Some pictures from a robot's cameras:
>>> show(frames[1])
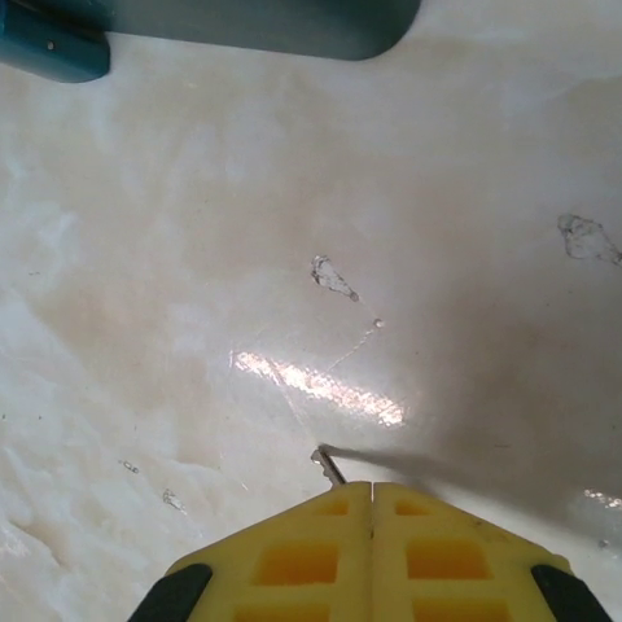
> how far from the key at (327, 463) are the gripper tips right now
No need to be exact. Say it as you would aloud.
Three centimetres
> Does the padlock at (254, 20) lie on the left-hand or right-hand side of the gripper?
Left
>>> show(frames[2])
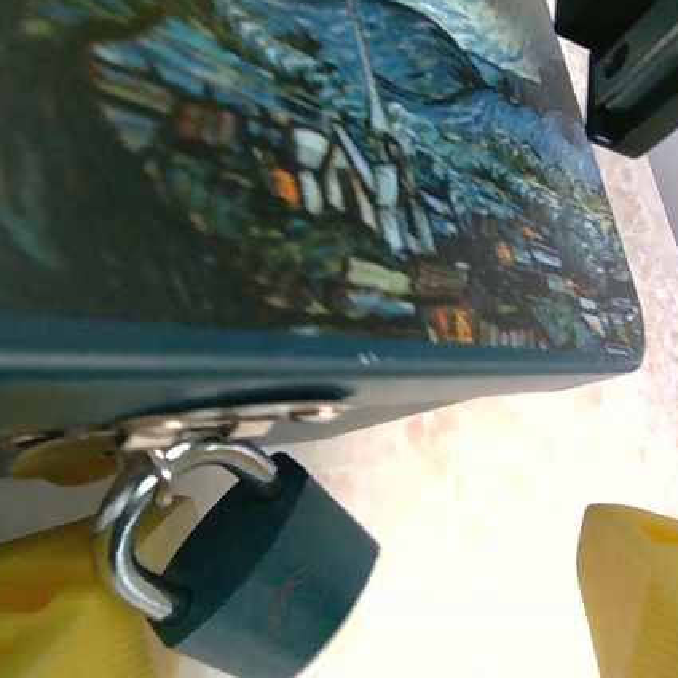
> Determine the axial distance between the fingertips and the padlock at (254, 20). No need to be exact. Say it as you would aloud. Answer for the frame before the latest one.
Three centimetres
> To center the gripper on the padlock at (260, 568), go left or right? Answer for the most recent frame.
Left
